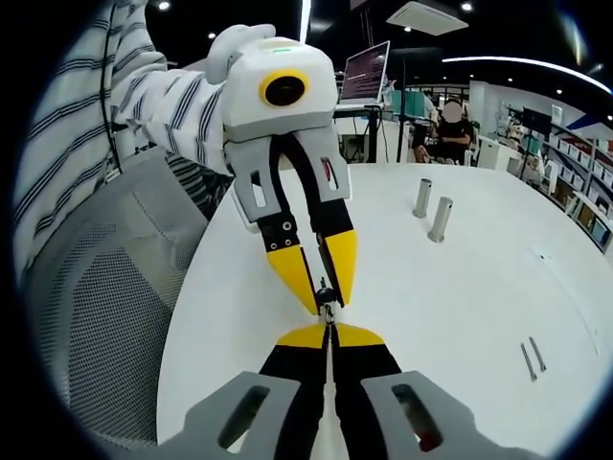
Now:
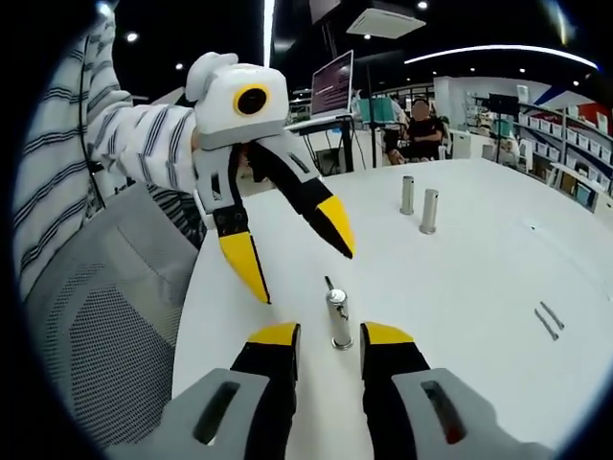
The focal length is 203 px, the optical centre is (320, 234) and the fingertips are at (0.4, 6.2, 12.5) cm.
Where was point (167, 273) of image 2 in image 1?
[174, 239]
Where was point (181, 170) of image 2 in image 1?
[211, 149]
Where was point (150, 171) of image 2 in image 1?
[178, 144]
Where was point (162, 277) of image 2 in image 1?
[170, 242]
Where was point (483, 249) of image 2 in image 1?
[487, 269]
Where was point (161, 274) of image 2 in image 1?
[169, 239]
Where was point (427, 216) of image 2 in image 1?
[438, 223]
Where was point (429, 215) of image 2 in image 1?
[440, 223]
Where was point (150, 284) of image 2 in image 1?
[158, 248]
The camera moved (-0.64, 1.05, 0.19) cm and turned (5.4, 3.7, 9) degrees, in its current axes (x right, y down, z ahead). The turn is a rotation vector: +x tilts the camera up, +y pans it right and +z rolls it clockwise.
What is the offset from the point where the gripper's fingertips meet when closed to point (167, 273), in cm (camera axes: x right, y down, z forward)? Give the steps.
Same point in image 1: (174, 239)
Lens distortion: too large to triangulate
Estimated depth ≈ 24.3 cm
Right of the camera ≈ -23.6 cm
Down from the camera ≈ 6.0 cm
From the fingertips = (right, down, depth) - fingertips = (-23.6, 6.0, 24.3) - (0.4, 6.2, 12.5) = (-24.0, -0.2, 11.8) cm
Between the fingers? no
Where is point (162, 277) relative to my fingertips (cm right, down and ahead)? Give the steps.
Same point in image 1: (170, 242)
Lens distortion: too large to triangulate
Estimated depth ≈ 23.2 cm
Right of the camera ≈ -23.7 cm
Down from the camera ≈ 6.5 cm
From the fingertips = (right, down, depth) - fingertips = (-23.7, 6.5, 23.2) - (0.4, 6.2, 12.5) = (-24.1, 0.3, 10.7) cm
Between the fingers? no
